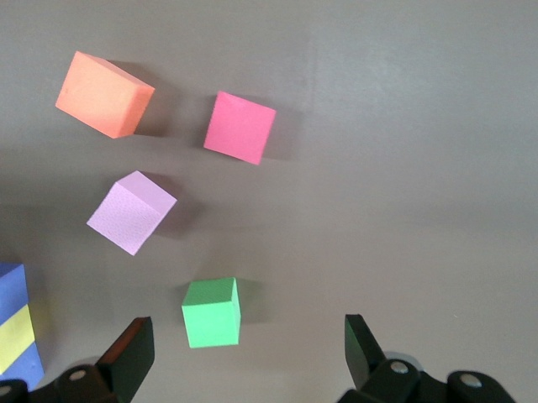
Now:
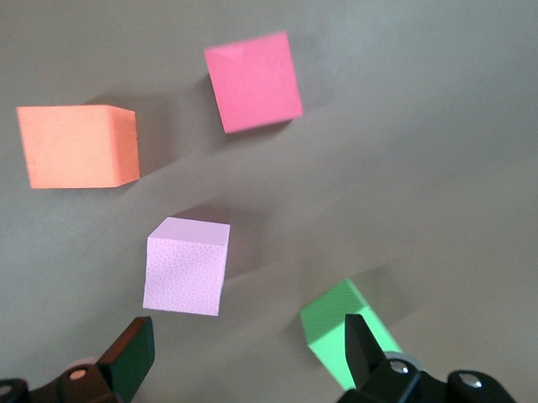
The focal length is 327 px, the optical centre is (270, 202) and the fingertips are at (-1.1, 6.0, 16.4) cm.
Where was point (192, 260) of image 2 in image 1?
[136, 212]
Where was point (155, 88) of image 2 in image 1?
[178, 82]
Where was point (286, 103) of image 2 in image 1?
[251, 152]
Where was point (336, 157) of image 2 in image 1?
[271, 198]
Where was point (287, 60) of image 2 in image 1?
[267, 128]
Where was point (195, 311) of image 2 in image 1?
[120, 245]
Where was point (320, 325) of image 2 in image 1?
[197, 297]
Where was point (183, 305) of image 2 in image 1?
[114, 237]
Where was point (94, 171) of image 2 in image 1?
[104, 120]
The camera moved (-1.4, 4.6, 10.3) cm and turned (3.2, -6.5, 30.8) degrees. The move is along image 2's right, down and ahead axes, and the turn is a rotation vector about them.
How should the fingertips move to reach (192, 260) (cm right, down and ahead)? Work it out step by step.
Same point in image 1: (136, 212)
Lens distortion: small
Without the rotation = (136, 212) rotated by (-3.2, 6.5, -30.8) degrees = (203, 285)
Shift in y = 285 − 260 = 25 px
Pixels from centre = 285 − 202 = 83 px
Depth = (focal length × move down − pixels from centre × move ahead) / shift = (327 × 4.6 − 83 × 10.3) / 25 = (1504.2 − 854.9) / 25 = 649.3 / 25 = 26.0 cm
Right of the camera = (x − centre x) × depth / focal length = (192 − 270) × 26.0 / 327 = -6.2 cm
Down from the camera = (y − centre y) × depth / focal length = (260 − 202) × 26.0 / 327 = 4.6 cm
From the fingertips = (right, down, depth) − fingertips = (-6.2, 4.6, 26.0) − (-1.1, 6.0, 16.4) = (-5.1, -1.4, 9.6) cm
Between the fingers? no
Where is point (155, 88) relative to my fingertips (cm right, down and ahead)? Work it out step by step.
Same point in image 1: (178, 82)
Lens distortion: small
Without the rotation = (178, 82) rotated by (-3.2, 6.5, -30.8) degrees = (175, 156)
Shift in y = 156 − 88 = 68 px
Pixels from centre = 156 − 202 = -46 px
Depth = (focal length × move down − pixels from centre × move ahead) / shift = (327 × 4.6 − (-46) × 10.3) / 68 = (1504.2 − (-473.8)) / 68 = 1978 / 68 = 29.1 cm
Right of the camera ≈ -10.3 cm
Down from the camera ≈ -10.3 cm
From the fingertips = (right, down, depth) − fingertips = (-10.3, -10.3, 29.1) − (-1.1, 6.0, 16.4) = (-9.2, -16.3, 12.7) cm
Between the fingers? no
